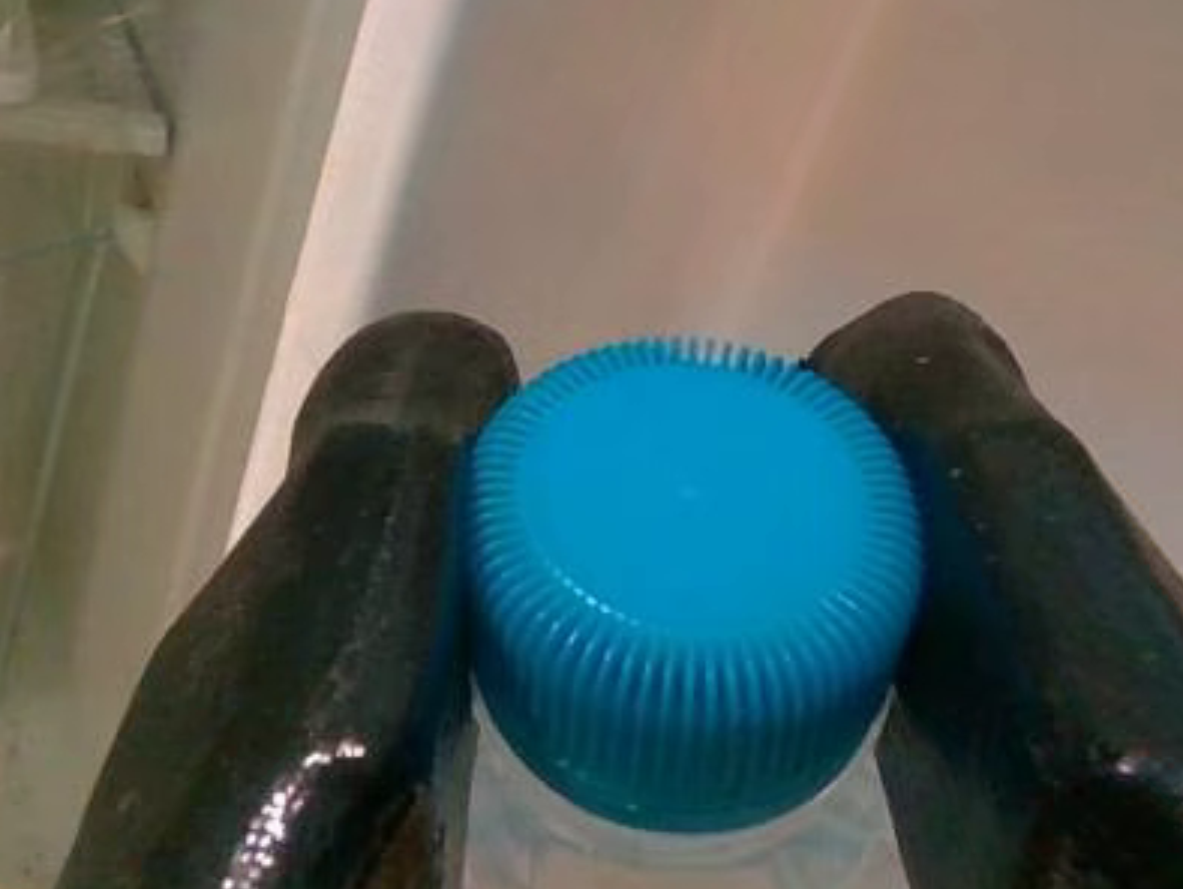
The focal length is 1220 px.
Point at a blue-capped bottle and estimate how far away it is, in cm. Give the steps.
Position in the image: (689, 533)
Endpoints: (478, 692), (887, 692)
Apparent size = 887 - 478 = 409 px
True size ≈ 2.4 cm
Depth = focal length × true size / apparent size = 1220 × 2.4 / 409 = 7.2 cm
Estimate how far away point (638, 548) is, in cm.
7.1
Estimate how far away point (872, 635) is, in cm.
7.0
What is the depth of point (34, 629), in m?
0.374
